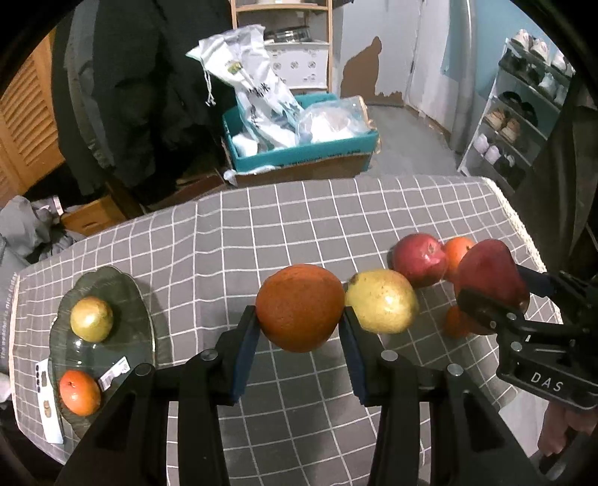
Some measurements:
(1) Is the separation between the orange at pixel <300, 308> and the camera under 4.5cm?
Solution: No.
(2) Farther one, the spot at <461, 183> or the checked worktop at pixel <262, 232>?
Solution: spot at <461, 183>
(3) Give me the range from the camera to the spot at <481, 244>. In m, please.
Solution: 0.134
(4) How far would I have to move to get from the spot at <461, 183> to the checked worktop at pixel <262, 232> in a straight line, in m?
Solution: 0.391
